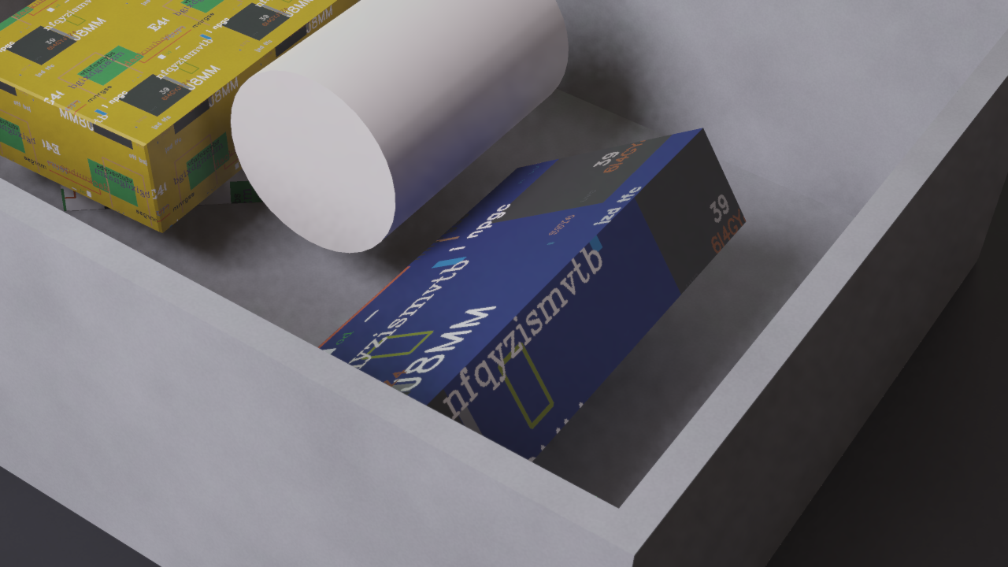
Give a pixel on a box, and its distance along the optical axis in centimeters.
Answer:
(546, 287), 49.2 centimeters

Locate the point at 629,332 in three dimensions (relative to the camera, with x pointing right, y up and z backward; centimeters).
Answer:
(4.0, -1.5, -51.8)

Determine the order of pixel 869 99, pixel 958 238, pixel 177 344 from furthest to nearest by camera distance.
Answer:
pixel 869 99, pixel 958 238, pixel 177 344

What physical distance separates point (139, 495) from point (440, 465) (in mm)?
136

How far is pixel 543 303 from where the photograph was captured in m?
0.491

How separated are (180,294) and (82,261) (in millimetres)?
32

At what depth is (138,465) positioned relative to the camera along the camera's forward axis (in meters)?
0.483

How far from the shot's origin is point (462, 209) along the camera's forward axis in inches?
25.39

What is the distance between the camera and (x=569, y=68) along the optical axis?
0.699m

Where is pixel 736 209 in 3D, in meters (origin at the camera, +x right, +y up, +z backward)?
(0.080, 0.026, -0.566)

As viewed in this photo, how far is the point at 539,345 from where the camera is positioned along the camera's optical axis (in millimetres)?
488

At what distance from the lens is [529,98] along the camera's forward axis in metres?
0.605

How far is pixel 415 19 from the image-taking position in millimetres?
568

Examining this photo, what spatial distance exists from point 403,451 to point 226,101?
22.3 cm

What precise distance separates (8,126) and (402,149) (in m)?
0.156

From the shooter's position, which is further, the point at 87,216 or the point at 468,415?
the point at 87,216

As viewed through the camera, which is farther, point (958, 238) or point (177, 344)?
point (958, 238)

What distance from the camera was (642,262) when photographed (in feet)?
1.727
